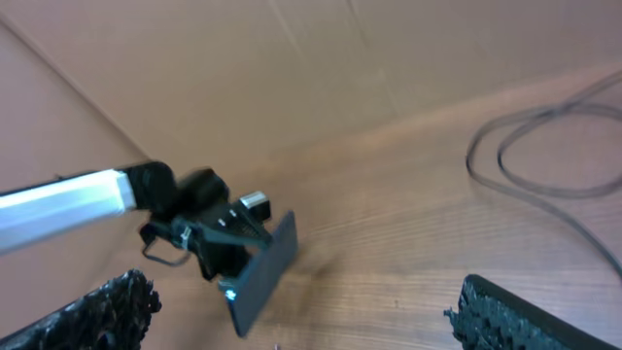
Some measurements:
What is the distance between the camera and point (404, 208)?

~20.4 inches

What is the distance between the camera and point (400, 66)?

~24.0 inches

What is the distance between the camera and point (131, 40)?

~29.1 inches

